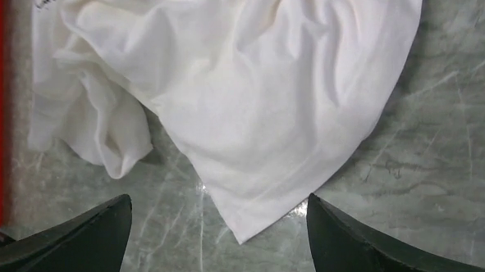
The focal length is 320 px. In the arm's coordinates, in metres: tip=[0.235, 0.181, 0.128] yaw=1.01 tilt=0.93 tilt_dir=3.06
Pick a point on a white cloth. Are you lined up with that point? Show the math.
White cloth: at (267, 69)
Spot straight below the gripper: (296, 179)
Gap right in the picture ≈ -0.010 m
Gap up in the picture ≈ 0.075 m
Picture right, in the arm's axes = (cos(yaw), sin(yaw)) = (cos(1.01), sin(1.01)) = (0.532, 0.847)
Picture up, in the arm's axes = (-sin(yaw), cos(yaw)) = (-0.847, 0.532)
Move = gap right × picture right + gap up × picture up = -0.010 × (0.532, 0.847) + 0.075 × (-0.847, 0.532) = (-0.069, 0.031) m
Goal = tip + move = (0.235, 0.181) + (-0.069, 0.031) = (0.166, 0.212) m
Length of the move = √((-0.069)² + 0.031²) = 0.076 m
Lined up (within 0.02 m)? 0.076 ≥ 0.02, so no
